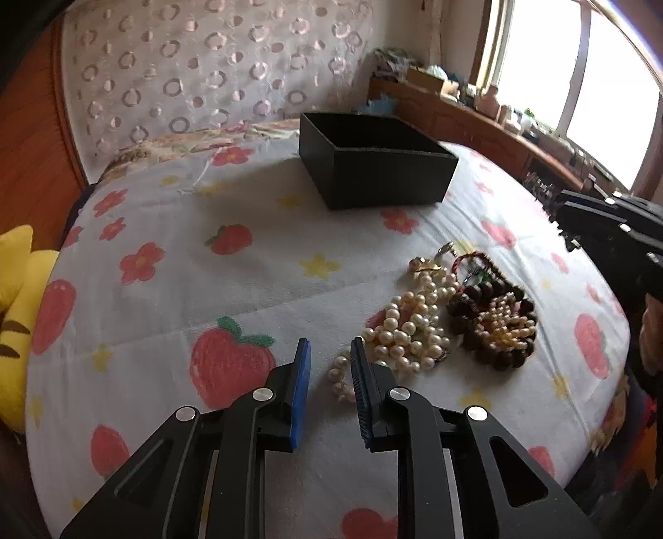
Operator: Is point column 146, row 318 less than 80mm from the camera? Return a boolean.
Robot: False
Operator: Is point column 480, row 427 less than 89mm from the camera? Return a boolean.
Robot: True
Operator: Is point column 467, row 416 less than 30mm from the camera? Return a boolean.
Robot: False
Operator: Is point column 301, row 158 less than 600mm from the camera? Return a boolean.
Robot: True
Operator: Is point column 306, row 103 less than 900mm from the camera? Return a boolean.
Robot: False
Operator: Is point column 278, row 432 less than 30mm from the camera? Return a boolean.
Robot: False
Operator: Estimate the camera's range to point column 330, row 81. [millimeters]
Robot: 1572mm
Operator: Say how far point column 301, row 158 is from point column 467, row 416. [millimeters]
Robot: 290mm
